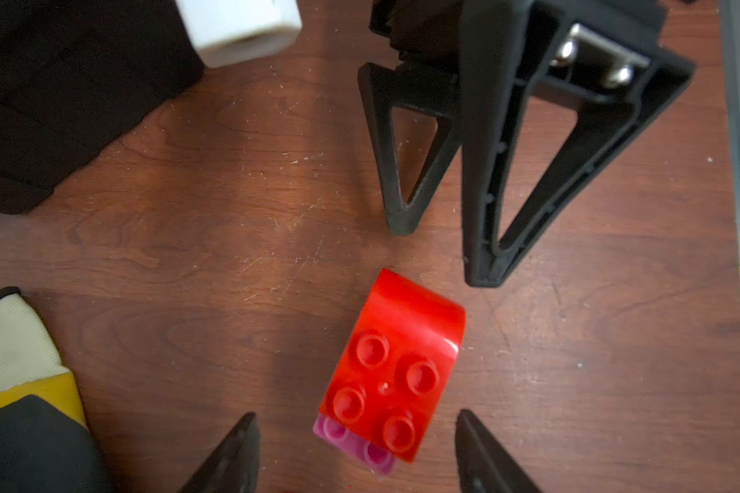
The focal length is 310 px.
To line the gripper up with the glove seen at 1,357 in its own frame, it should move 23.6 centimeters to the left and 6.3 centimeters down.
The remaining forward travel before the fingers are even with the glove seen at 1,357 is 8.6 centimeters.
